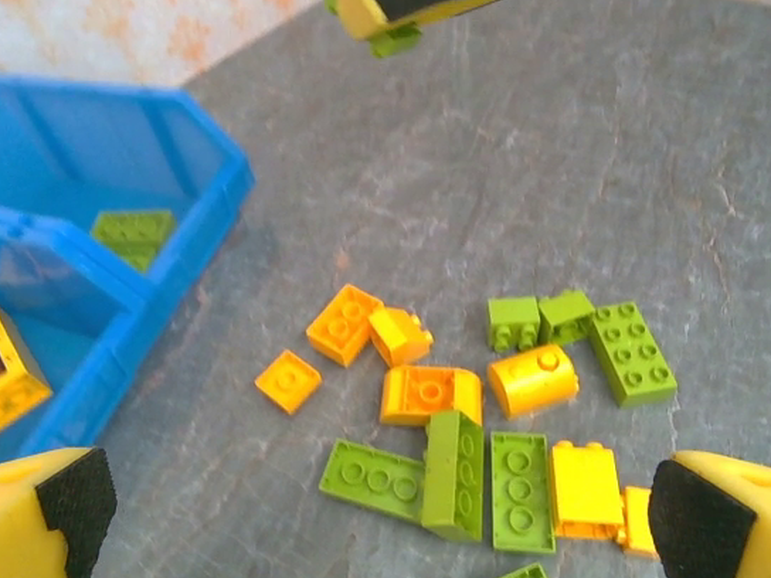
1. With the gripper camera fixed, should the lime green brick at (641, 377) be shifted right or left to centre it horizontally?
A: right
B: left
B: left
2. With the lime green brick at (641, 377) as the goal, is the required motion of the small orange brick at (291, 380) to the left or to the right in the image?
A: right
B: left
A: right
3. Is a 120 millimeters forward movement of the gripper going to overshoot the small orange brick at (291, 380) with the fingertips?
A: Yes
B: No
B: No
